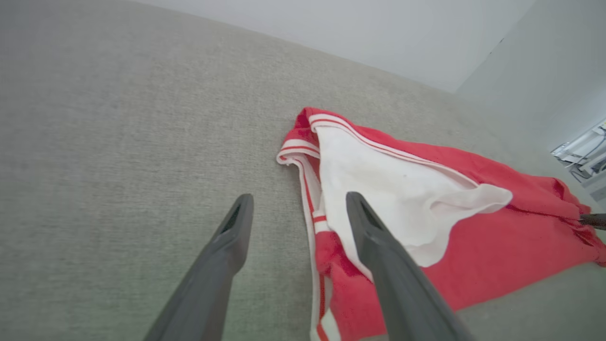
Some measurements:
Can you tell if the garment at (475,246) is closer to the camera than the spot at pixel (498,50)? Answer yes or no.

Yes.

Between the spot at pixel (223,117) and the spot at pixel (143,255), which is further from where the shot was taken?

spot at pixel (223,117)

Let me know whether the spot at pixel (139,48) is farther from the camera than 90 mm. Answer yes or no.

Yes.

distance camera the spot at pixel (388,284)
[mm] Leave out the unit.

68

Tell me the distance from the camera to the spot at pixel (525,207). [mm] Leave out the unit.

251

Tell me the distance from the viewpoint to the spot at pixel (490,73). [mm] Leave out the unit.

722

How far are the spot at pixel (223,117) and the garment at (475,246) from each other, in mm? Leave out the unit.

242

